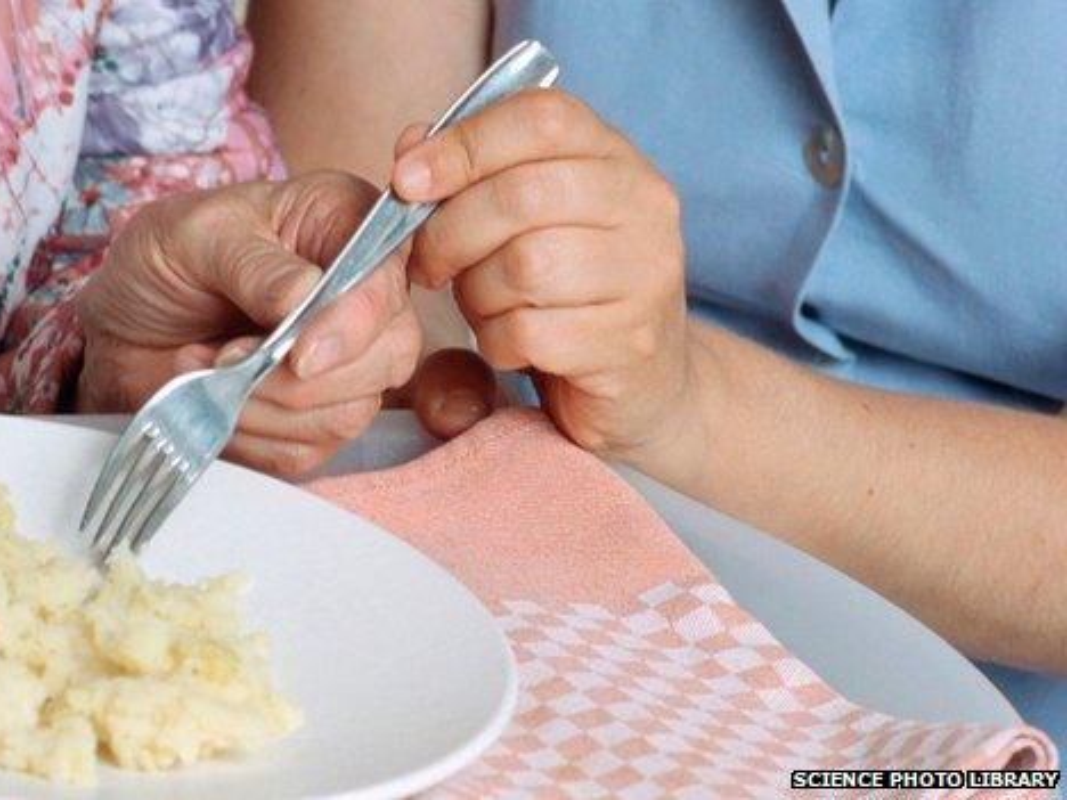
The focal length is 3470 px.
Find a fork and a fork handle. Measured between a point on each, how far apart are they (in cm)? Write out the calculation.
Fork: pixel (226, 388), depth: about 96.8 cm
Fork handle: pixel (395, 210), depth: about 99.7 cm
Difference across the image: about 7.0 cm
Depth difference = 99.7 - 96.8 = 2.9 cm
Distance = sqrt(difference across the image^2 + depth difference^2) = sqrt(7.0^2 + 2.9^2) = 7.6 cm
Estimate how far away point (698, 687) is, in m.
0.90
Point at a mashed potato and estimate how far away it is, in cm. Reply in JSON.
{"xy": [17, 646], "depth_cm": 80.2}
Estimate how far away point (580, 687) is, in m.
0.89
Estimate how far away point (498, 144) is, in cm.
98.5
